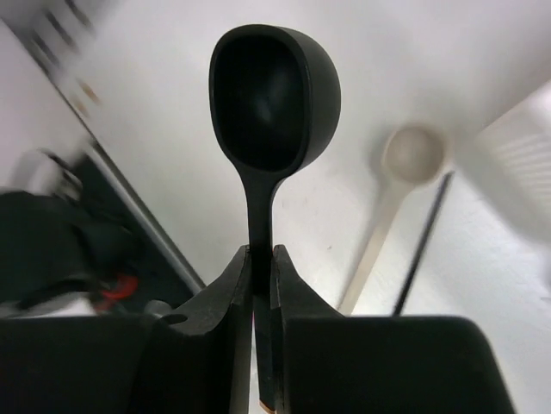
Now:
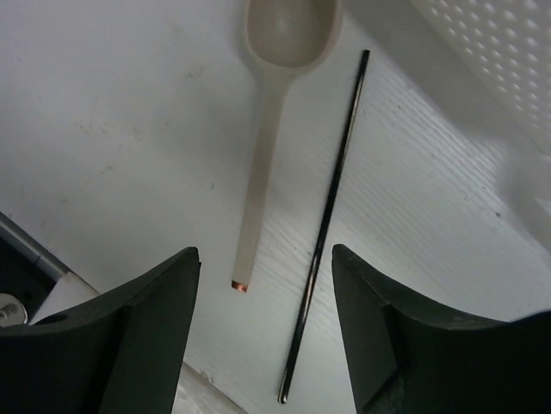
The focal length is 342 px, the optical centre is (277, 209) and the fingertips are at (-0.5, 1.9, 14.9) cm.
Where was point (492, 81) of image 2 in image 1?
[538, 206]
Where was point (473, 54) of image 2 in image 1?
[526, 186]
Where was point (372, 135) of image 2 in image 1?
[450, 227]
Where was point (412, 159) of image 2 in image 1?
[478, 248]
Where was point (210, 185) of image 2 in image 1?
[329, 246]
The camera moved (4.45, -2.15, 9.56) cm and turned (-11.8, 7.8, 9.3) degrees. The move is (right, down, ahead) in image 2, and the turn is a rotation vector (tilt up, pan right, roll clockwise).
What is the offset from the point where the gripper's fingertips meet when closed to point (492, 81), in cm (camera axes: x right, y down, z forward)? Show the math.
In image 1: (538, 206)
Lens distortion: small, but there's too little parallax to triangulate reliably
Depth by eye ≈ 16.1 cm
Right of the camera ≈ 10.3 cm
Down from the camera ≈ -6.1 cm
Offset = (right, down, depth) - fingertips = (10.3, -6.1, 16.1) - (-0.5, 1.9, 14.9) = (10.8, -8.0, 1.2) cm
If I closed now, would that point be between the fingertips? no
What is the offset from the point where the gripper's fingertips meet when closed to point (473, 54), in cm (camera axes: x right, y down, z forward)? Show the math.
In image 1: (526, 186)
Lens distortion: small
With the camera's turn undone = (526, 186) rotated by (11.8, -7.8, -9.3) degrees = (458, 83)
Parallax in y = 83 - 54 = 29 px
Pixels from centre = 83 - 209 = -126 px
Depth = (focal length × move down - pixels from centre × move ahead) / parallax = (342 × (-2.15) - (-126) × 9.56) / 29 = (-735.3 - (-1204.56)) / 29 = 469.26 / 29 = 16.2 cm
Right of the camera = (x - centre x) × depth / focal length = (473 - 277) × 16.2 / 342 = 9.3 cm
Down from the camera = (y - centre y) × depth / focal length = (54 - 209) × 16.2 / 342 = -7.3 cm
Offset = (right, down, depth) - fingertips = (9.3, -7.3, 16.2) - (-0.5, 1.9, 14.9) = (9.8, -9.2, 1.3) cm
If I closed now, would that point be between the fingertips? no
